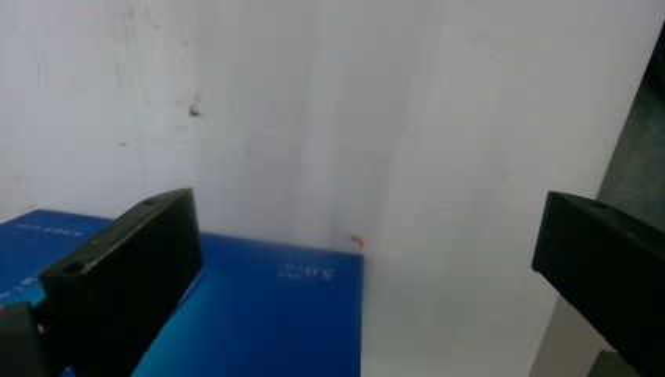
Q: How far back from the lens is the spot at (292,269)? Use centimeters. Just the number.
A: 21.4
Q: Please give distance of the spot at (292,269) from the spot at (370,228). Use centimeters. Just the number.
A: 6.0
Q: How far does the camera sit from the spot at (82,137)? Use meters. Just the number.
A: 0.227
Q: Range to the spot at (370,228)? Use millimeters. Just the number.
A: 234
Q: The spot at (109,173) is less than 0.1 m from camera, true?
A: no
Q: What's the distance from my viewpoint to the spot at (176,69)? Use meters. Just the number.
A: 0.207
